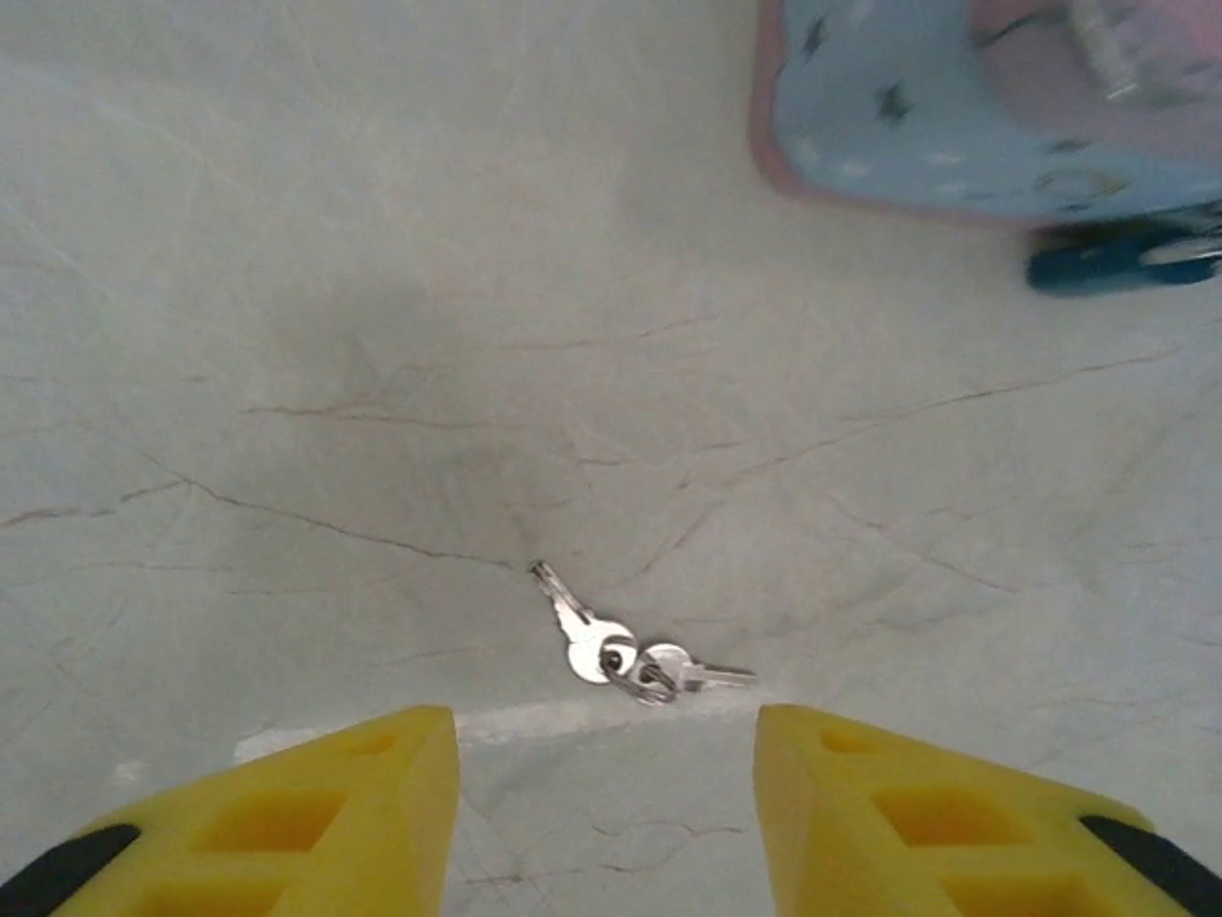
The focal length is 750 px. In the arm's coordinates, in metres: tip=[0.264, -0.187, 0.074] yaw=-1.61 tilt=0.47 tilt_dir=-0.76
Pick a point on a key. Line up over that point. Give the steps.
Key: pixel (694, 677)
Going straight down, the gripper lands at: (511, 609)
Error right in the image ≈ 0.040 m
Error up in the image ≈ -0.018 m
Image right, in the arm's axes = (cos(yaw), sin(yaw)) = (cos(-1.61), sin(-1.61)) = (-0.039, -0.999)
Image up, in the arm's axes = (-sin(yaw), cos(yaw)) = (0.999, -0.039)
Move = error right × image right + error up × image up = 0.040 × (-0.039, -0.999) + (-0.018) × (0.999, -0.039) = (-0.020, -0.039) m
Target = tip + move = (0.264, -0.187) + (-0.020, -0.039) = (0.244, -0.226) m
Length of the move = √((-0.020)² + (-0.039)²) = 0.044 m
Lined up before the move (within 0.02 m)? 0.044 ≥ 0.02, so no
